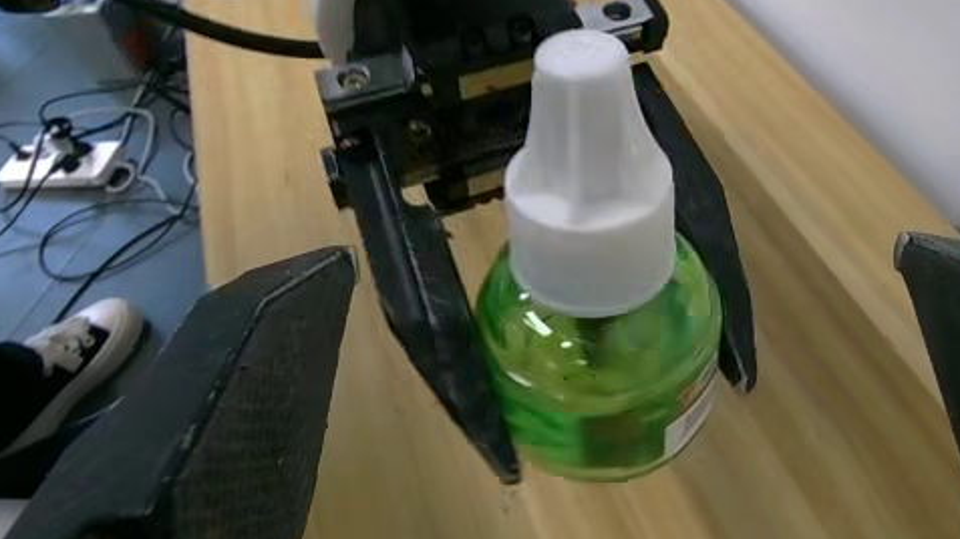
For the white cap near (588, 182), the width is 0.023 m.
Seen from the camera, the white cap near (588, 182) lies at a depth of 0.103 m.
